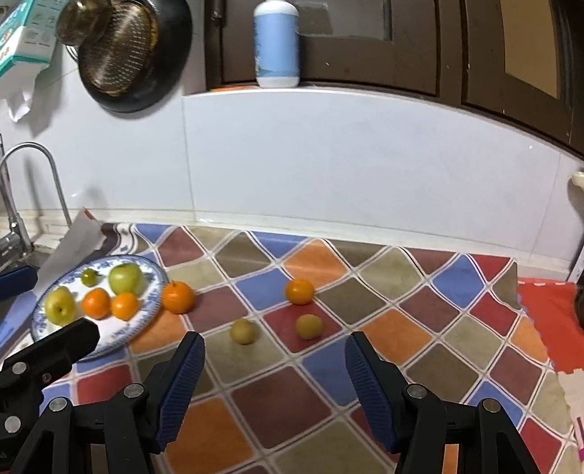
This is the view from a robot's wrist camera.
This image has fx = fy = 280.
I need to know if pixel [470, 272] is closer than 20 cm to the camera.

No

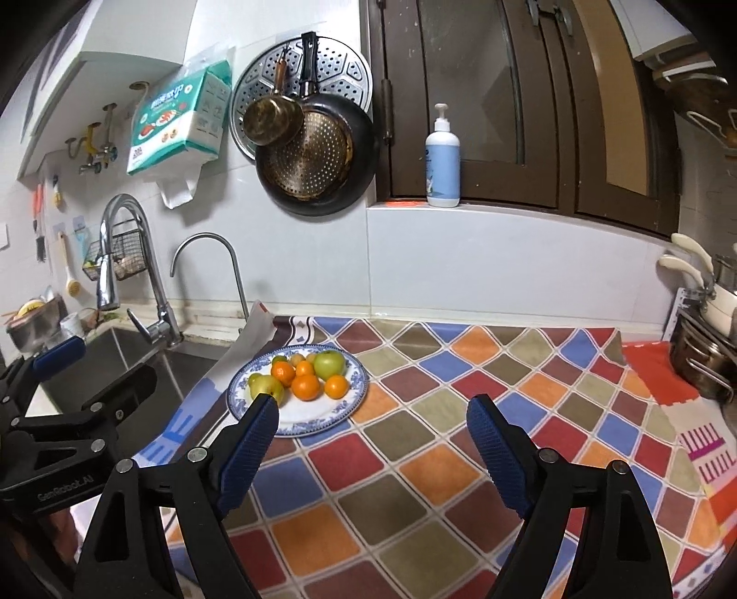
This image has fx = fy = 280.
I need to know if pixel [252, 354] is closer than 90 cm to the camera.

Yes

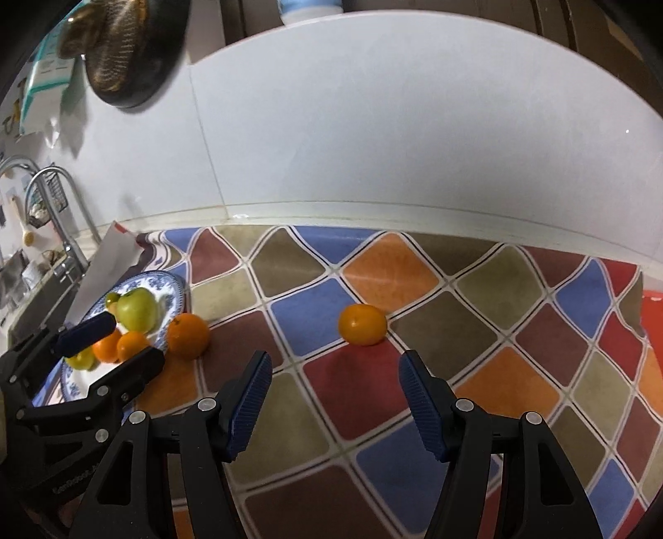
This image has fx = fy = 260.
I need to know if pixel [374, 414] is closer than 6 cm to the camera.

No

